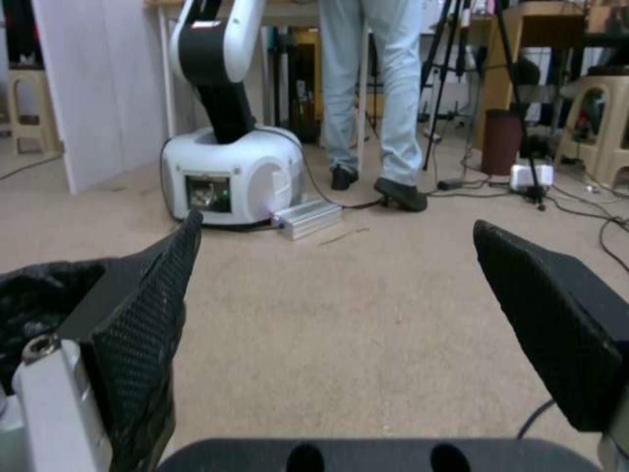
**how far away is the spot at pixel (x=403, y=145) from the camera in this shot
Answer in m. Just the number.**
1.248

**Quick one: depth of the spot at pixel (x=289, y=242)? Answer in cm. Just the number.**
109.1

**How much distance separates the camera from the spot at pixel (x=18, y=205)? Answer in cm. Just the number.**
141.1

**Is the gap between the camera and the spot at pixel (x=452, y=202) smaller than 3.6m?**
Yes

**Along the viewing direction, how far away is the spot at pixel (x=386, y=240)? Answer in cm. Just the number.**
111.6

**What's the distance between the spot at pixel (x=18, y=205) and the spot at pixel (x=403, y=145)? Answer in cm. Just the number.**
163.9

